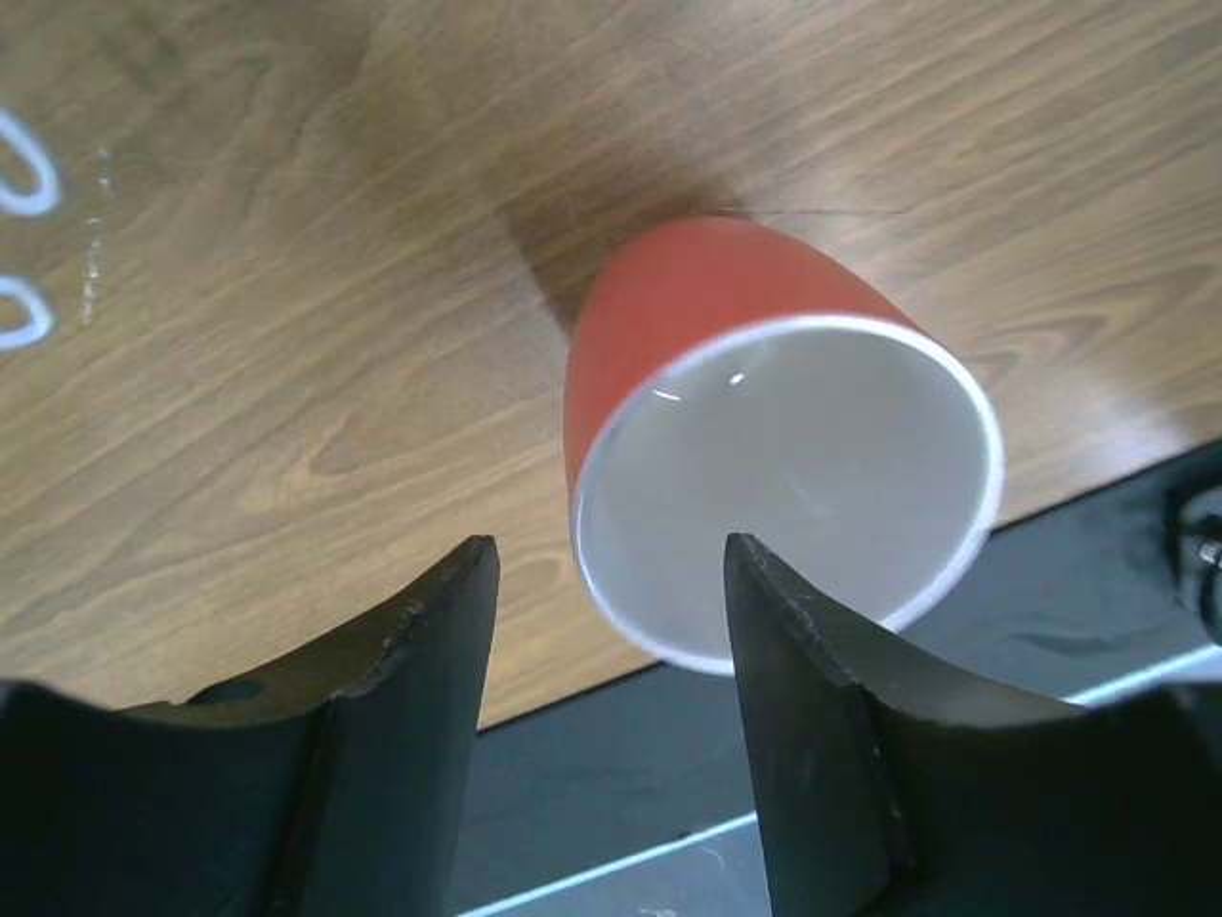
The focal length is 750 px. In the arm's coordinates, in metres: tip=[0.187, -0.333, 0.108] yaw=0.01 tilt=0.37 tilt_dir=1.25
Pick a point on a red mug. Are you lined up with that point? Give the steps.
Red mug: pixel (753, 392)
Going straight down, the gripper lands at: (608, 552)
Error right in the image ≈ 0.053 m
Error up in the image ≈ -0.007 m, after correcting for the viewing angle (in raw pixels, the point is above the landing spot)
Image right, in the arm's axes = (cos(yaw), sin(yaw)) = (cos(0.01), sin(0.01)) = (1.000, 0.010)
Image up, in the arm's axes = (-sin(yaw), cos(yaw)) = (-0.010, 1.000)
Move = error right · image right + error up · image up = 0.053 · (1.000, 0.010) + (-0.007) · (-0.010, 1.000) = (0.053, -0.006) m
Goal = tip + move = (0.187, -0.333) + (0.053, -0.006) = (0.240, -0.339) m
Distance to move = √(0.053² + (-0.006)²) = 0.053 m
Lined up (within 0.02 m)? 0.053 ≥ 0.02, so no
